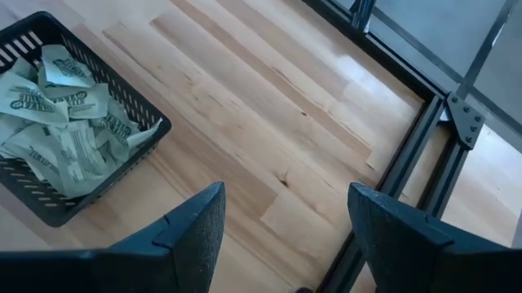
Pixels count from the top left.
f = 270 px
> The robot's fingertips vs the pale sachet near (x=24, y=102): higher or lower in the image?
lower
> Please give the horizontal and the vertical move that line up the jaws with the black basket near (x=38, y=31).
8.4 in left, 2.8 in up
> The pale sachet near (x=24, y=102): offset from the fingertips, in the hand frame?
8.2 in left, 0.6 in up, 4.6 in forward
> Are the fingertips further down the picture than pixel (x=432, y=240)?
no
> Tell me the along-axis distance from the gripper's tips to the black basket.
6.2 in
